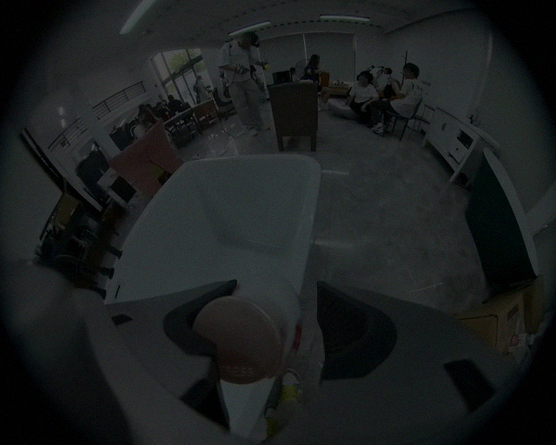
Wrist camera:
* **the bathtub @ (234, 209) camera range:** 66.8 centimeters
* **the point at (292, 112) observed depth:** 114.8 centimeters
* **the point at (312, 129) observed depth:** 126.8 centimeters
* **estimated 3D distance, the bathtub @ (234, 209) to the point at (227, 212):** 6.3 centimeters
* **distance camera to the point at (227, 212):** 69.7 centimeters
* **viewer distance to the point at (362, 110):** 169.9 centimeters
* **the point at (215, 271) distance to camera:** 74.5 centimeters
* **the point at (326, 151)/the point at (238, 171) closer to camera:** the point at (238, 171)
